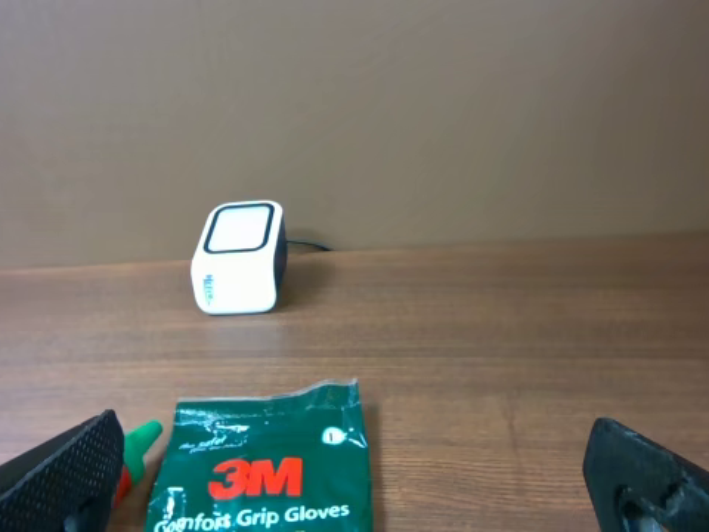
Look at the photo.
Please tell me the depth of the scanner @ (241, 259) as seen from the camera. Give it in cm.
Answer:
That's 50.0 centimetres.
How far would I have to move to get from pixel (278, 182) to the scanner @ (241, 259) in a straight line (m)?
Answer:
It comes to 0.152 metres.
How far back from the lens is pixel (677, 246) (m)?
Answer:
It's roughly 0.565 metres from the lens.
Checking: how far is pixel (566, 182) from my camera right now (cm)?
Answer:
Approximately 58.3 centimetres.
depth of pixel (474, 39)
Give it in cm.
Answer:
Maybe 52.1 centimetres.
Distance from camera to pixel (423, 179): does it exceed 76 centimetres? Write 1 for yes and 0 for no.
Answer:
0
